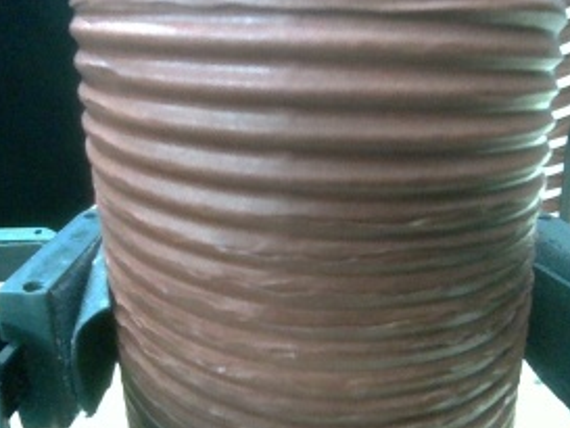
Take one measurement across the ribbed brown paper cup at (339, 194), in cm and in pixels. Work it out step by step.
Actual size ≈ 6.1 cm
Endpoints: (97, 194), (539, 194)
Size in the image = 539 − 97 = 442 px
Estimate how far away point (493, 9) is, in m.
0.05
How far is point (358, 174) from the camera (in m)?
0.05
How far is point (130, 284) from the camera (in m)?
0.06
